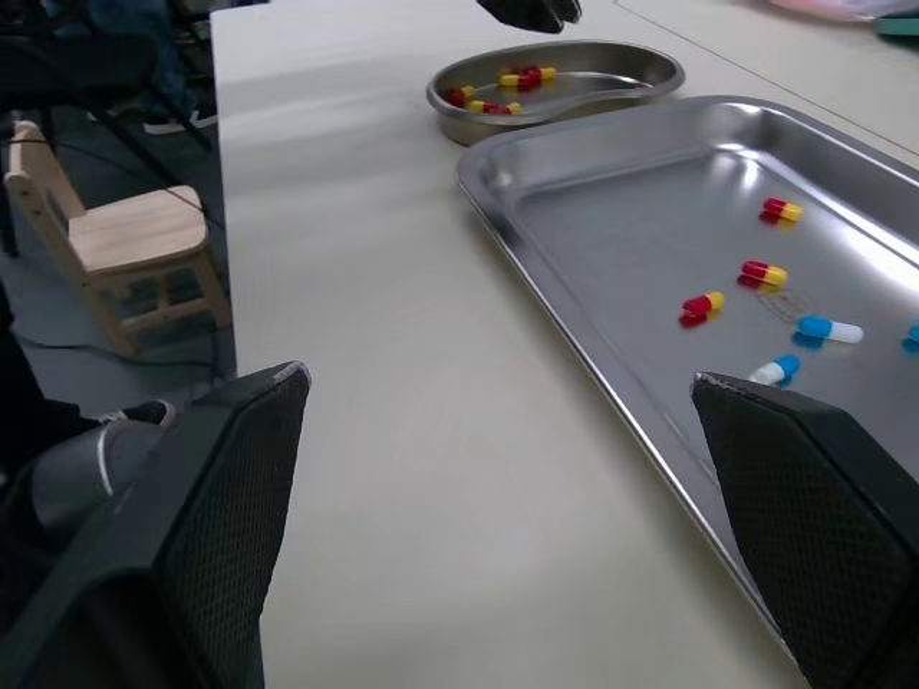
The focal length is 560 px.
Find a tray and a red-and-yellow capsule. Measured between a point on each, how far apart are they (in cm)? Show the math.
Tray: pixel (605, 75), depth ≈ 42.3 cm
Red-and-yellow capsule: pixel (754, 269), depth ≈ 24.9 cm
Difference across the image ≈ 17.3 cm
Depth difference = 42.3 - 24.9 = 17.4 cm
Straight-line distance = sqrt(difference across the image^2 + depth difference^2) = sqrt(17.3^2 + 17.4^2) = 24.5 cm
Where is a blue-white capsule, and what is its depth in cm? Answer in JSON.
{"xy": [824, 329], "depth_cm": 22.1}
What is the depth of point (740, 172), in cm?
31.7
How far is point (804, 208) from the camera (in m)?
0.290
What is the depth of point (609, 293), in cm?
25.0
